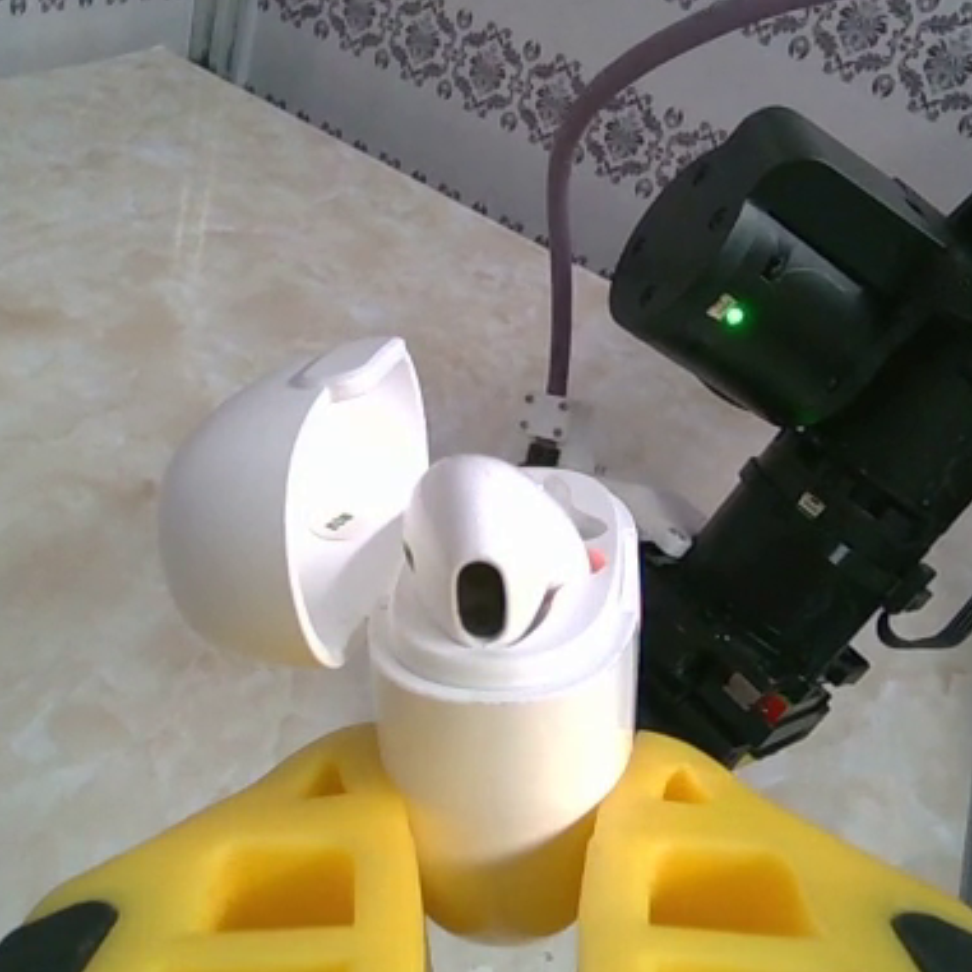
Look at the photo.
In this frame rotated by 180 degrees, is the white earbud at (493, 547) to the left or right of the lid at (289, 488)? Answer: Left
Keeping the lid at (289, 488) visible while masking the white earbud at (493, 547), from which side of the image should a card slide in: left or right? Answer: Right
